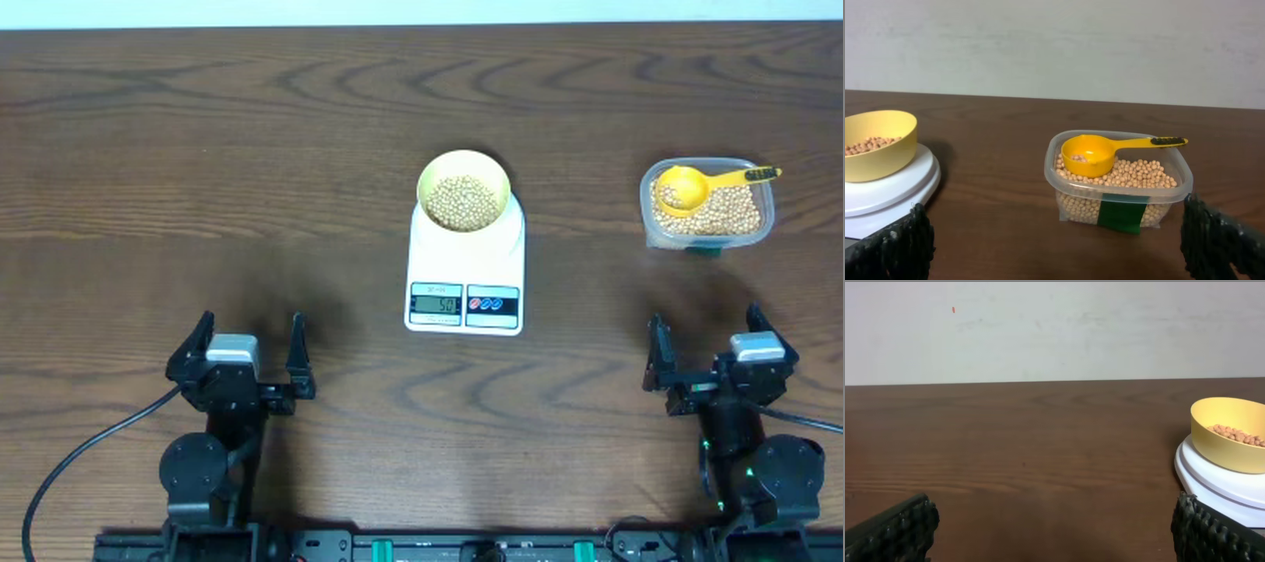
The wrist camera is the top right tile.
Question: Where does the bowl seen at (x=864, y=143) sit, left or right, with respect to the gripper?
Answer: left

Question: am i left of the tub seen at (x=1118, y=179)
Answer: yep

